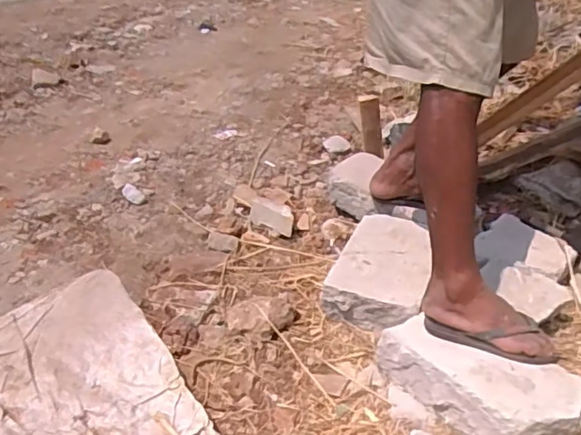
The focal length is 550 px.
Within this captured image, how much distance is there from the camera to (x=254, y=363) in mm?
1069

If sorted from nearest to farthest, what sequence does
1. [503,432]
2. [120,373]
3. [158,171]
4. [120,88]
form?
[503,432] → [120,373] → [158,171] → [120,88]

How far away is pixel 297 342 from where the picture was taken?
43.88 inches

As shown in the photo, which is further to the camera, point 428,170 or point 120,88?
point 120,88

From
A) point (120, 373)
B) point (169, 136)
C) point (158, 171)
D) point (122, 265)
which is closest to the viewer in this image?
point (120, 373)

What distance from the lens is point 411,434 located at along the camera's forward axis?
0.909m

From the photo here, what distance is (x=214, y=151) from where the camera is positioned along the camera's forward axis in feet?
6.759

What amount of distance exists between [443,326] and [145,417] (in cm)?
56.1

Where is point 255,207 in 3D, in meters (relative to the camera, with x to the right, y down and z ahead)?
(-0.100, -0.029, 1.559)

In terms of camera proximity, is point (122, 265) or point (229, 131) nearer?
point (122, 265)

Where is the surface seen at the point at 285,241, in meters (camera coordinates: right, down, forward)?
(-0.014, 0.066, 1.509)

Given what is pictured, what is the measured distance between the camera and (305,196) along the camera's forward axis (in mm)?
1728

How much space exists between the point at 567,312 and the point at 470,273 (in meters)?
0.409

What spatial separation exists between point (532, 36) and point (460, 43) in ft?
1.378

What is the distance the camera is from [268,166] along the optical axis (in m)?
1.935

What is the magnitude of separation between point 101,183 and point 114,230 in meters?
0.322

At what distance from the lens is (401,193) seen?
144.4 centimetres

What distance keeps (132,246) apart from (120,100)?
1.308m

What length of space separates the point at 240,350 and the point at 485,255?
0.617 m

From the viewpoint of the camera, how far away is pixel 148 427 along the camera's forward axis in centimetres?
91.3

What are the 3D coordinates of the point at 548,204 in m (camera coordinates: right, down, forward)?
(0.745, -0.039, 1.611)

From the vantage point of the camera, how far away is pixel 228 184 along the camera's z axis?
5.847 feet

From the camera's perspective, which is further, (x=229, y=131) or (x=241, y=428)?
(x=229, y=131)
